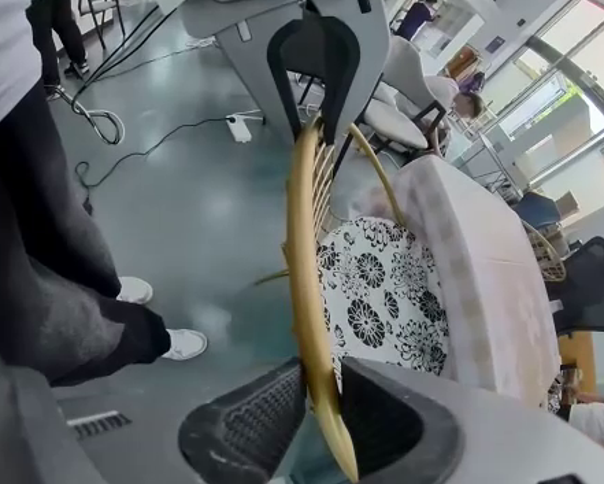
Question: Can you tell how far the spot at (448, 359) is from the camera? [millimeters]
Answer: About 289 mm.

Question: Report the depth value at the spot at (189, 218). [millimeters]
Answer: The spot at (189, 218) sits about 855 mm away.

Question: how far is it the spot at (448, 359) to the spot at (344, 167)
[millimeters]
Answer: I get 1276 mm.

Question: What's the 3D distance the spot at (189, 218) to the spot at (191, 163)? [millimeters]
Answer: Best guess: 314 mm.

